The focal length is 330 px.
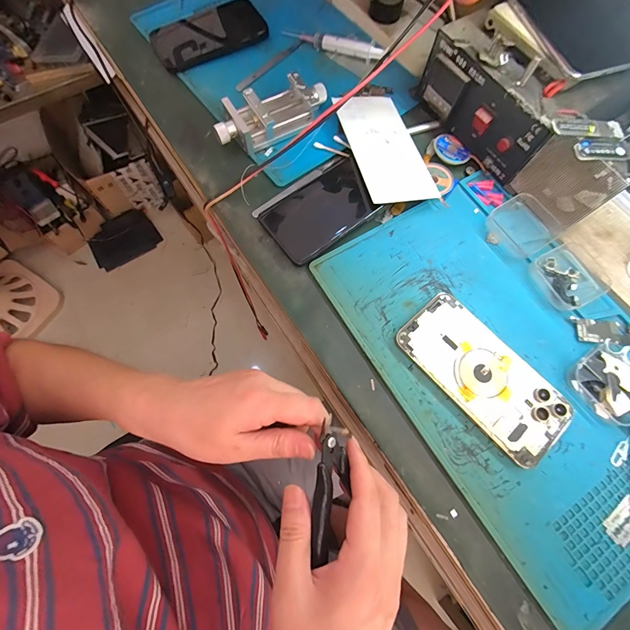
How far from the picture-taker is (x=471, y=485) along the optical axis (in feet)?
0.921

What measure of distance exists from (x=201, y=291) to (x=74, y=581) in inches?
39.78

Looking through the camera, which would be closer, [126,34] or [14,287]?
[126,34]

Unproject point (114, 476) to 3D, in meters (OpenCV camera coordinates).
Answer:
(-0.178, 0.144, 0.293)

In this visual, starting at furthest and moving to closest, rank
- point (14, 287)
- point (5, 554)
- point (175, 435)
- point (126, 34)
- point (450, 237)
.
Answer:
point (14, 287) > point (126, 34) > point (450, 237) > point (175, 435) > point (5, 554)

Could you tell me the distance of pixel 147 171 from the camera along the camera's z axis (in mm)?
1083

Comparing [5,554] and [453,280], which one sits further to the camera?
[453,280]

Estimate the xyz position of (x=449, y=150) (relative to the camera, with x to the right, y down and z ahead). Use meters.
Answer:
(0.159, -0.194, 0.387)

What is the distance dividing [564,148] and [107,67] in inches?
26.20

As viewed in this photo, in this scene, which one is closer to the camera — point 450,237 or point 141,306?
point 450,237

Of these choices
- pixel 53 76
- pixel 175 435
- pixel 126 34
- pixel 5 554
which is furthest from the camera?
pixel 53 76

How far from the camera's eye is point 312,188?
631 mm

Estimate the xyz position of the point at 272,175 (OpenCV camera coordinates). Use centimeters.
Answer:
(-4.8, -15.6, 36.9)

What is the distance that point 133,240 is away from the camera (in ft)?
3.844

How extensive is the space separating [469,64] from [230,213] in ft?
0.952

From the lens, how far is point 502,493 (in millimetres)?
280

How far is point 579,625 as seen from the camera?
252 millimetres

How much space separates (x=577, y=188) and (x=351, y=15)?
15.26 inches

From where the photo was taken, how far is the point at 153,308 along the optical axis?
3.670 ft

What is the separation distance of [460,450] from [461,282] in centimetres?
16.5

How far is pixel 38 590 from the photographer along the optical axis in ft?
0.580

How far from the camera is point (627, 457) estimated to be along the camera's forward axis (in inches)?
11.49

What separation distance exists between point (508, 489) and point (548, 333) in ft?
0.504
